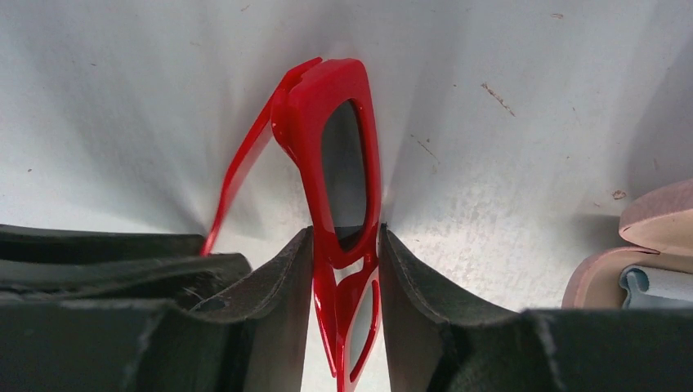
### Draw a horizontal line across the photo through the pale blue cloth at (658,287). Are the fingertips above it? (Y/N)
Y

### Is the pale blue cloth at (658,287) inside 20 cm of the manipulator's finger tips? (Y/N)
Y

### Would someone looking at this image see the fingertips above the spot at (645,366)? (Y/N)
Y

